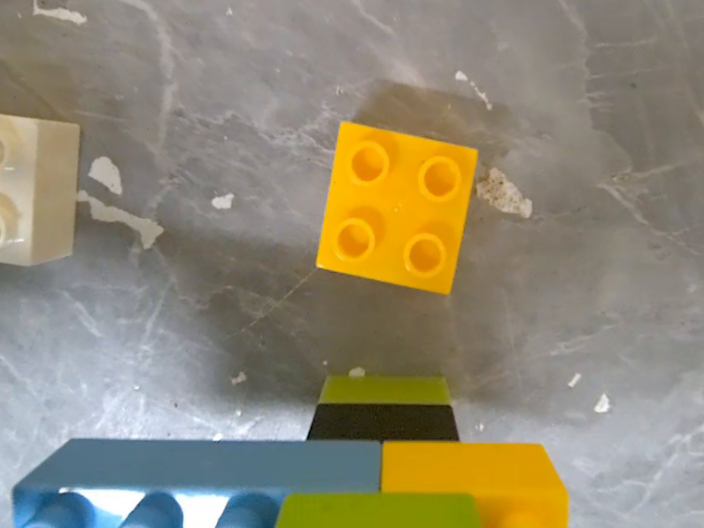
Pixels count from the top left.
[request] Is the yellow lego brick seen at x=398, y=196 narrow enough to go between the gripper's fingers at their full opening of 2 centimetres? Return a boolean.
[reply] false
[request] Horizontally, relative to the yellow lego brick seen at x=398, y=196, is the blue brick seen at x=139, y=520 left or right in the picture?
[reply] left
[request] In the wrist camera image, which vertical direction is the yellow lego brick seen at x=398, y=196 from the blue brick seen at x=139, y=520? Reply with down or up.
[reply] up
